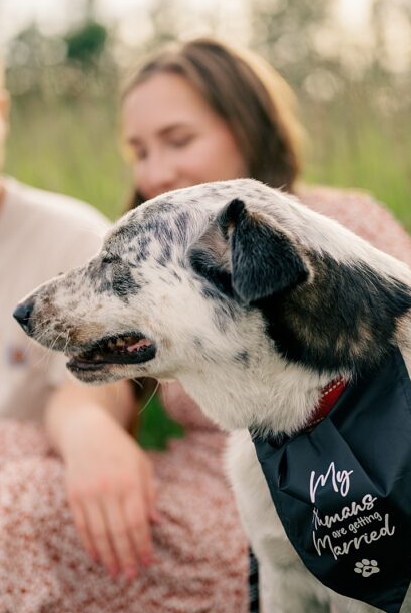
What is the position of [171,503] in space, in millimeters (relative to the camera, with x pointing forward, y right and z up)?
(3095, -114, -667)

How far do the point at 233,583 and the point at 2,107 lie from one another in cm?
210

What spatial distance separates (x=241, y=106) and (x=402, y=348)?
1432 mm

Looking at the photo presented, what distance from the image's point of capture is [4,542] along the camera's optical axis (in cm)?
271

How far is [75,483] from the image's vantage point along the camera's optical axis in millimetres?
2782

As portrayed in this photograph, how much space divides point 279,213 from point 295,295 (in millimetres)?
194

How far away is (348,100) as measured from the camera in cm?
526

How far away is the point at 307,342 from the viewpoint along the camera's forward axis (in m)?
2.08

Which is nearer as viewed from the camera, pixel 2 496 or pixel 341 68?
pixel 2 496

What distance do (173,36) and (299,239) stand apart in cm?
500

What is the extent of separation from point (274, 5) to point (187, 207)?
427 centimetres

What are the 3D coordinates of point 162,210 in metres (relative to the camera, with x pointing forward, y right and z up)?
(2.24, -0.10, 0.24)

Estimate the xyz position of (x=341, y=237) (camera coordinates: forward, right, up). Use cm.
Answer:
(213, 32, 16)

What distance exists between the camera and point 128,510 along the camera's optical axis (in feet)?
9.18

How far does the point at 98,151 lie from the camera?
6.18 m

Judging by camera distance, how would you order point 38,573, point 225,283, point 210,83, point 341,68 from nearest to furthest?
point 225,283
point 38,573
point 210,83
point 341,68

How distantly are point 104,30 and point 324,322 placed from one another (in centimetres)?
609

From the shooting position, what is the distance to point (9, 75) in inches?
268

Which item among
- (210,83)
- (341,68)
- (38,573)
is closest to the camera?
(38,573)

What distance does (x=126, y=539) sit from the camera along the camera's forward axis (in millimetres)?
2776

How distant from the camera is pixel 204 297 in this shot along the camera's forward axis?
2.13 metres

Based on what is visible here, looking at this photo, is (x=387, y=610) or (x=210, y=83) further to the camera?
(x=210, y=83)
